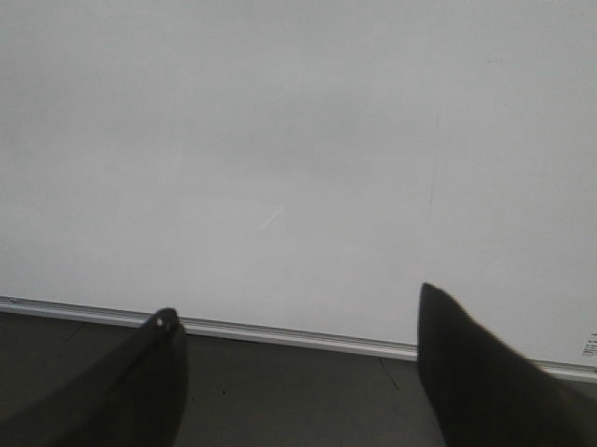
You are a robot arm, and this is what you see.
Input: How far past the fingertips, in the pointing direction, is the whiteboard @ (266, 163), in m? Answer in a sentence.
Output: Only counting the approach direction, the whiteboard @ (266, 163) is forward of the fingertip plane by 0.224 m.
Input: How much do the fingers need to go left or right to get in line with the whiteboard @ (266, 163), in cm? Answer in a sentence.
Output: The off-center distance of the whiteboard @ (266, 163) from the gripper centerline is 2.6 cm left.
